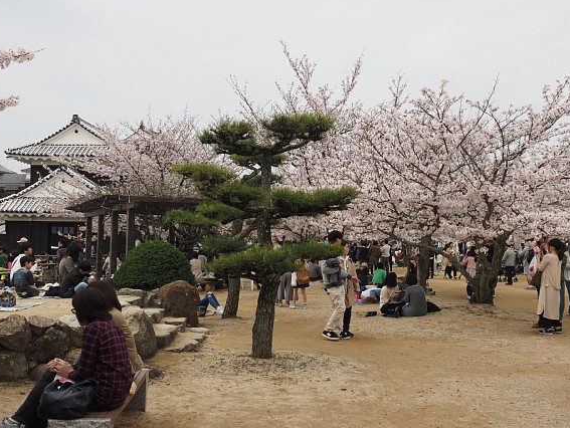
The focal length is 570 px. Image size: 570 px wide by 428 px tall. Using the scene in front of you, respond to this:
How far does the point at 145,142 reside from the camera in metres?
22.2

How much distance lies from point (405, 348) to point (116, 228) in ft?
30.0

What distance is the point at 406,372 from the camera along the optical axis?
24.1 ft

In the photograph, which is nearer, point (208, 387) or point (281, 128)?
point (208, 387)

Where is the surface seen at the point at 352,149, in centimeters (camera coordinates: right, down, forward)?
(200, -192, 1684)

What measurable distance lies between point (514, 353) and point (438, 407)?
3.76 metres

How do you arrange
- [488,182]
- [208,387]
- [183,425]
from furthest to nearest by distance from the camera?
[488,182] > [208,387] > [183,425]

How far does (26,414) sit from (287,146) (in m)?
5.39

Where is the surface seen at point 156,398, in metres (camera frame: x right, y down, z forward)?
(-1.33, 1.91, 5.82)

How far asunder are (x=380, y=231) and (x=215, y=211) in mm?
6964

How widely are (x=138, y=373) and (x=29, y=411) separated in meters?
1.23

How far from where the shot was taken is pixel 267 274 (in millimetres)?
7166

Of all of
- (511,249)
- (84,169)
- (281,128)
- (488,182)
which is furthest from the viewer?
(84,169)

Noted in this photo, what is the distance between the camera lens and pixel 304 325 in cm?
1154

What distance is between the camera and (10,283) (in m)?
12.4

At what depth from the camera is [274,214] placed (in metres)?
7.98

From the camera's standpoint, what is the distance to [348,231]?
1617 cm

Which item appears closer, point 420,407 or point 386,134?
point 420,407

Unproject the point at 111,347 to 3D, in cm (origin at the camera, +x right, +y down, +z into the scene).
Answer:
(-123, 94, 395)

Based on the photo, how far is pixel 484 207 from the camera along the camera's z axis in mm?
13058

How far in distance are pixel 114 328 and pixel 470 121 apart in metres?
10.9

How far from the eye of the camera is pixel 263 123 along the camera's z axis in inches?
305

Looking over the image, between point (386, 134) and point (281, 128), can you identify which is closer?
point (281, 128)
